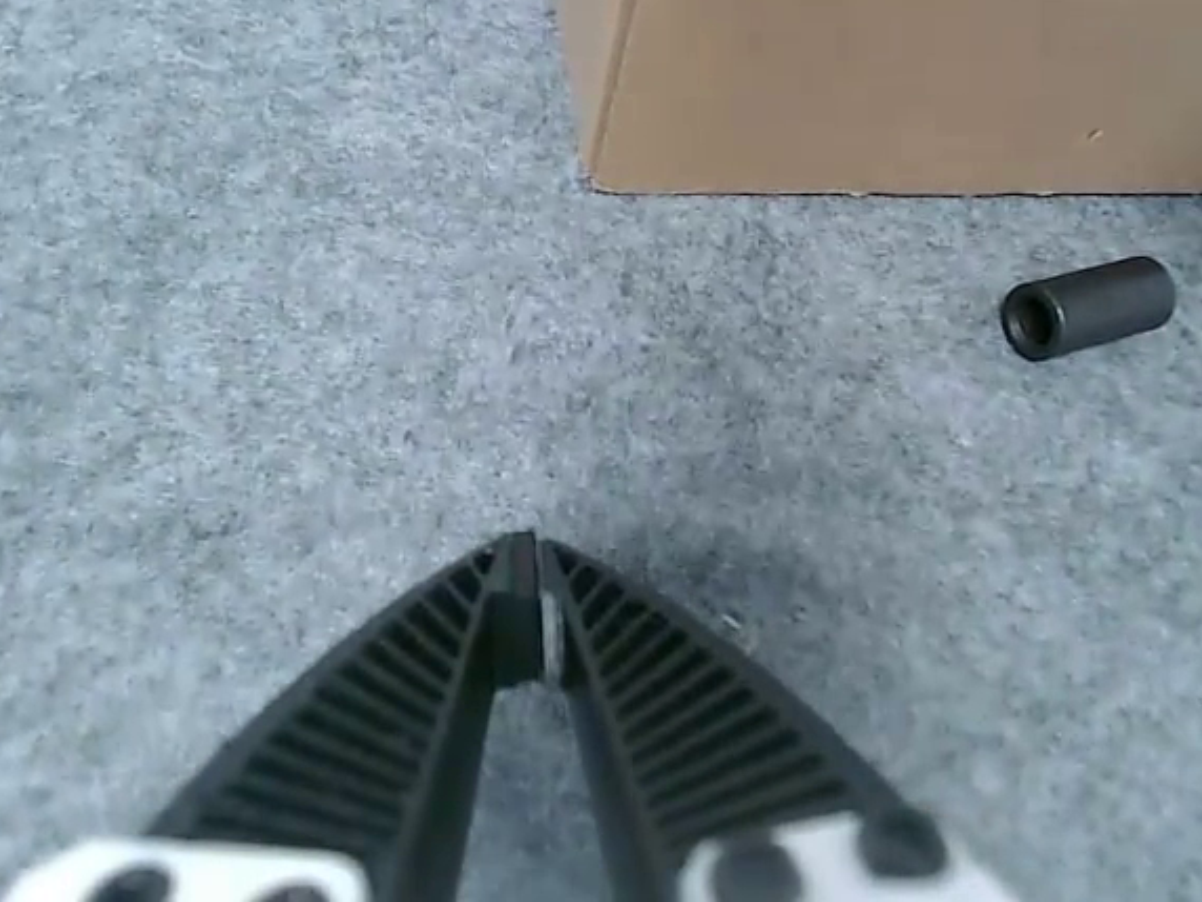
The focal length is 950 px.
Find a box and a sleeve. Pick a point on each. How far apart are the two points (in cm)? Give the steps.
Box: pixel (936, 83), depth: about 20.7 cm
Sleeve: pixel (1087, 305), depth: about 21.5 cm
Difference in the image plane: about 6.0 cm
Depth difference = 21.5 - 20.7 = 0.8 cm
Total distance = sqrt(difference in the image plane^2 + depth difference^2) = sqrt(6.0^2 + 0.8^2) = 6.1 cm
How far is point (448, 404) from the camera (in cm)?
19.4
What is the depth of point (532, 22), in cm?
24.2
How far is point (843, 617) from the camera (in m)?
0.187
